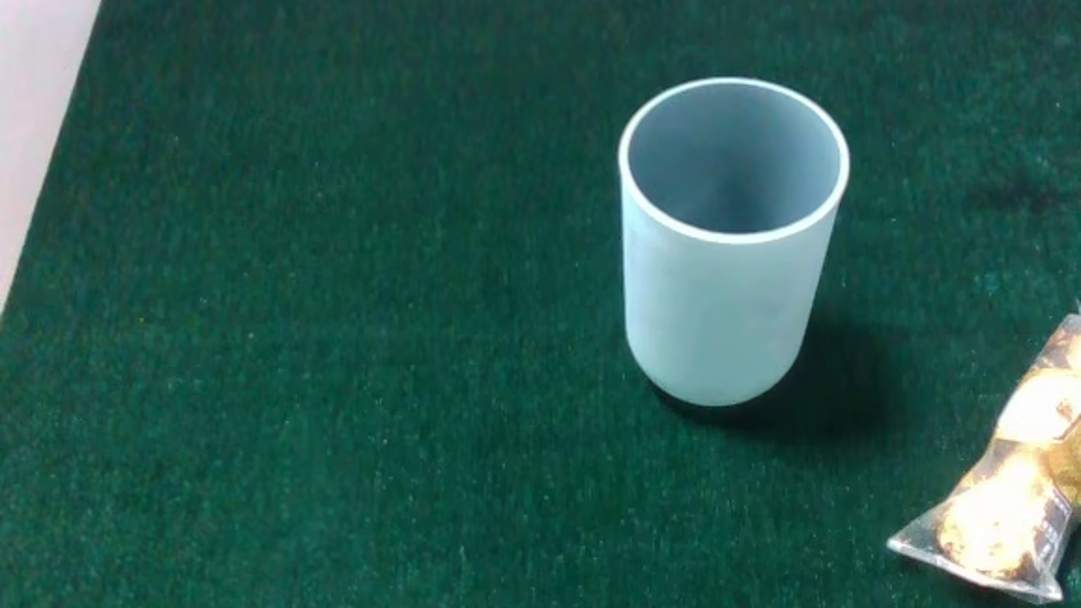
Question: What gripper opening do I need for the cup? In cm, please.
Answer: 6.9 cm.

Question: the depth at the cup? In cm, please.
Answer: 34.1 cm.

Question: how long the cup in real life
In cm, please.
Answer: 11.4 cm.

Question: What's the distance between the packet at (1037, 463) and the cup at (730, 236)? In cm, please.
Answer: 13.4 cm.

